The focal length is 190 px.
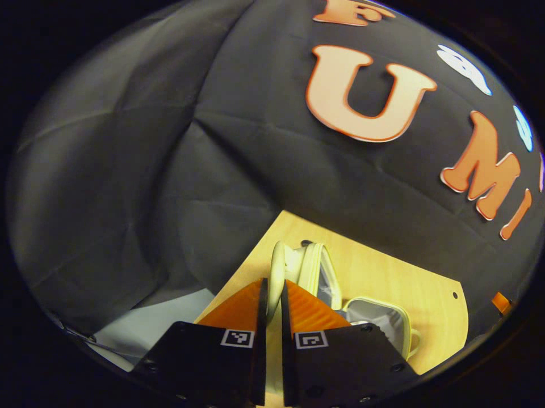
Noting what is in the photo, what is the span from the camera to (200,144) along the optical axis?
1.896ft

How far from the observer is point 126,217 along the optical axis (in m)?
0.46

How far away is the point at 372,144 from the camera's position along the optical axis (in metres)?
0.42

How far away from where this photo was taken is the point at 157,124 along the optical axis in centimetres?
42.1

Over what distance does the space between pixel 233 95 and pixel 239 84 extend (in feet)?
0.15

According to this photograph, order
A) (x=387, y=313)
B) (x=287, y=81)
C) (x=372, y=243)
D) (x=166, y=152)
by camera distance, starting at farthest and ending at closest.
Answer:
(x=372, y=243)
(x=166, y=152)
(x=287, y=81)
(x=387, y=313)

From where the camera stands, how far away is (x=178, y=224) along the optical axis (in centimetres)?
68.3

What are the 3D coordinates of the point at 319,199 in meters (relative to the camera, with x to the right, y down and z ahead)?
(0.160, -0.019, 0.606)

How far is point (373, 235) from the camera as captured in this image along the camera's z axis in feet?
1.96

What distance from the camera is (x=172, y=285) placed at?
834 millimetres

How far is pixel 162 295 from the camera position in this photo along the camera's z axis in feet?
2.67

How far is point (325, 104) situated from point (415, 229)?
0.57 m

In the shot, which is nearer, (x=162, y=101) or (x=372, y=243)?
(x=162, y=101)

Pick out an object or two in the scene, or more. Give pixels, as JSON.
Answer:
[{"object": "pale floor strip", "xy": [156, 328]}]

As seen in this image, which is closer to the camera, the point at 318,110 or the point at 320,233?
the point at 318,110

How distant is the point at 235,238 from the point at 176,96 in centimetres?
67.3

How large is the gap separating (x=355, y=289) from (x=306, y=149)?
50.6 centimetres

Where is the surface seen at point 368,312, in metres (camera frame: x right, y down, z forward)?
(0.250, 0.321, 0.343)
